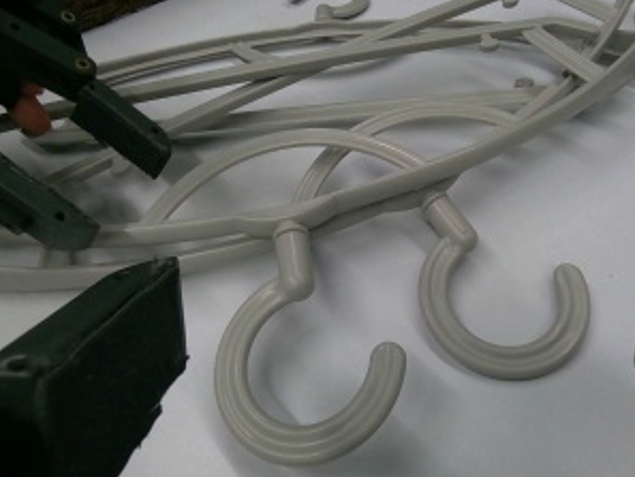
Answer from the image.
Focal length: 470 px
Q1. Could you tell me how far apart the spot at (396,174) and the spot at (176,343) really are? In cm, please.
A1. 13.3 cm

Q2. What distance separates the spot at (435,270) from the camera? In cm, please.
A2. 18.8 cm

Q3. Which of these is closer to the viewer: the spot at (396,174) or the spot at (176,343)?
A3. the spot at (176,343)

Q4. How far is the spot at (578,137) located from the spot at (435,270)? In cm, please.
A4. 12.3 cm

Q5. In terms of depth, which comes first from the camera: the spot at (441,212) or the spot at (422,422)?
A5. the spot at (422,422)

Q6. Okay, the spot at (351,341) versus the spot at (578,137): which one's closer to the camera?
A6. the spot at (351,341)

